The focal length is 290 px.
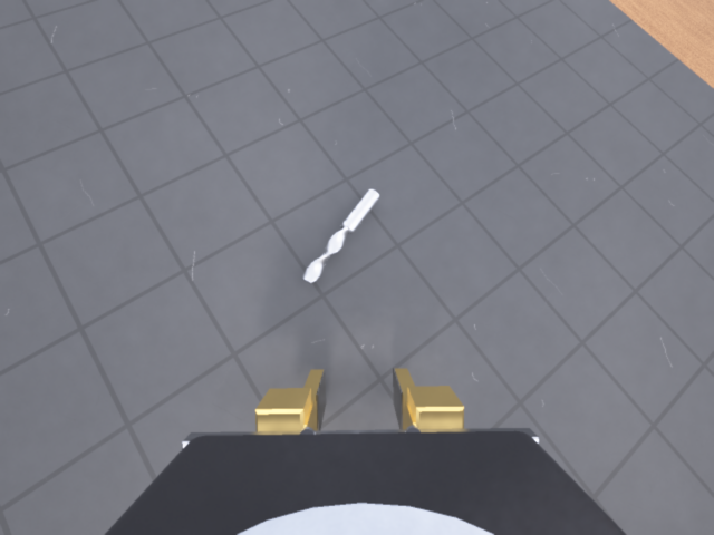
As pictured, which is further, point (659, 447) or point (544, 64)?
point (544, 64)

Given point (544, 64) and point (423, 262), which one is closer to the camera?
point (423, 262)

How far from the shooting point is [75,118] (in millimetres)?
189

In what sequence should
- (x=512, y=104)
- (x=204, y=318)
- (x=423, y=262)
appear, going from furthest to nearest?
1. (x=512, y=104)
2. (x=423, y=262)
3. (x=204, y=318)

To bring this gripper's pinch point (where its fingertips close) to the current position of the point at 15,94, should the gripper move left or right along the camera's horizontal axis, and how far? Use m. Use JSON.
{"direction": "left", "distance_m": 0.222}

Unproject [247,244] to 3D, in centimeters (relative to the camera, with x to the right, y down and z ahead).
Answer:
(-6.6, -1.4, 17.6)

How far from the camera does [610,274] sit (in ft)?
0.638

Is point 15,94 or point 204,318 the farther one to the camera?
point 15,94

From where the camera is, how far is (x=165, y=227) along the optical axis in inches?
6.83

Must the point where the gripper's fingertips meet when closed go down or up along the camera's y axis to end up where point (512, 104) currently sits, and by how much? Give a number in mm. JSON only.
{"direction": "up", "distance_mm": 190}

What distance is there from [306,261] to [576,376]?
6.78 inches

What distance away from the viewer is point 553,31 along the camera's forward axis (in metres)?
0.262

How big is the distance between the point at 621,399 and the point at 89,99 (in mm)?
380

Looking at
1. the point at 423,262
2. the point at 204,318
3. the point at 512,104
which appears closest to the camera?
the point at 204,318

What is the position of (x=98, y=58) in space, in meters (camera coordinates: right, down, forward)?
(-0.179, -0.145, 0.204)

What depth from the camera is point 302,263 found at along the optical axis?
17.6 cm

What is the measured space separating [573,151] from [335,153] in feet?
0.593

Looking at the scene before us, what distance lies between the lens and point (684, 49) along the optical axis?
5.708 feet

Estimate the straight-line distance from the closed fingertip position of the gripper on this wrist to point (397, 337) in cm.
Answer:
3.4

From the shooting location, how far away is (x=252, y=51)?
22.0 cm

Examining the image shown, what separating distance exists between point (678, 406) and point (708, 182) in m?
0.178

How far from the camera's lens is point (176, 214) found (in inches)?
6.95

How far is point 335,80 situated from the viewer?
22.0 centimetres

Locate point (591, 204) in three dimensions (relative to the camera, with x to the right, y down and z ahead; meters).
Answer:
(0.167, -0.045, 0.210)

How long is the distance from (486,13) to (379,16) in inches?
3.85

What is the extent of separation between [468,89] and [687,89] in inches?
8.03

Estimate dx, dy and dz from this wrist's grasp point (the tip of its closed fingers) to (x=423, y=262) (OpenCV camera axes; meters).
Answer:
(0.040, -0.065, 0.030)
